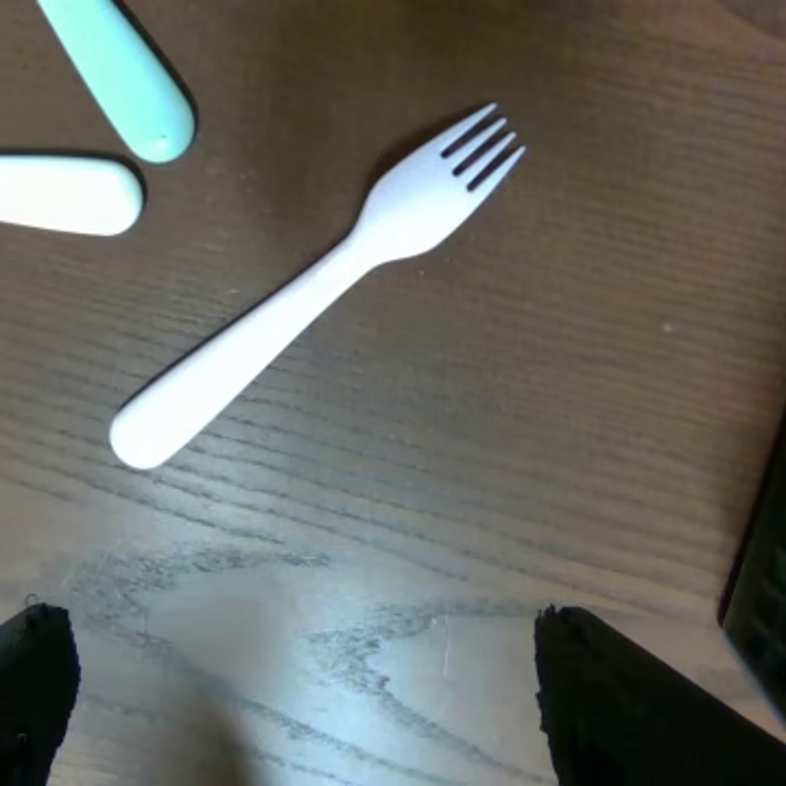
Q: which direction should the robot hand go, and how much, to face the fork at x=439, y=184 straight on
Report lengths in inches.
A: Relative to where the gripper currently aims, the fork at x=439, y=184 lies 1.7 inches to the right and 1.4 inches up.
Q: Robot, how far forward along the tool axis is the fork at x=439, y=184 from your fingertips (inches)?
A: The remaining forward travel before the fingers are even with the fork at x=439, y=184 is 5.7 inches.
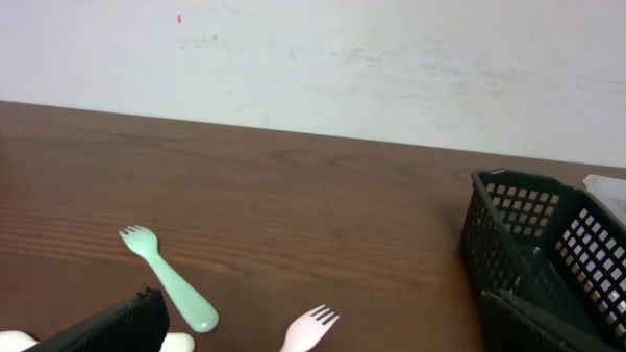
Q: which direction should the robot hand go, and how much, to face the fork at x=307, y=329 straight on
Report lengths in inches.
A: Relative to where the gripper currently aims, the fork at x=307, y=329 lies 0.4 inches to the left and 5.7 inches down.
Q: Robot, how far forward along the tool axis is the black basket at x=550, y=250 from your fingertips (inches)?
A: The remaining forward travel before the fingers are even with the black basket at x=550, y=250 is 9.7 inches.
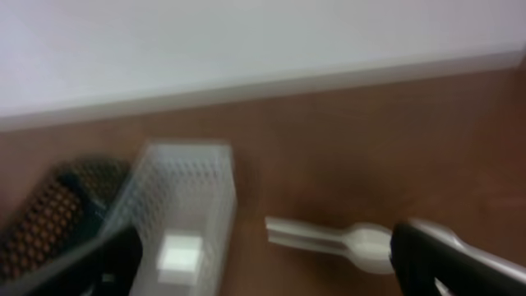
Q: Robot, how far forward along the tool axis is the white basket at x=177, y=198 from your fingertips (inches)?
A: The remaining forward travel before the fingers are even with the white basket is 10.4 inches.
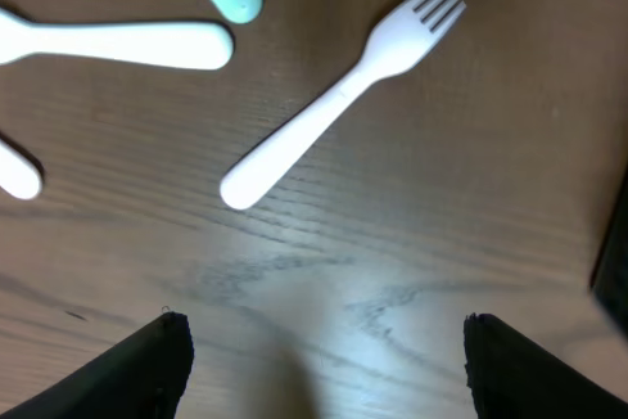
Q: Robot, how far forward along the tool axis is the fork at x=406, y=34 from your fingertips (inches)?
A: The remaining forward travel before the fingers are even with the fork at x=406, y=34 is 5.6 inches.
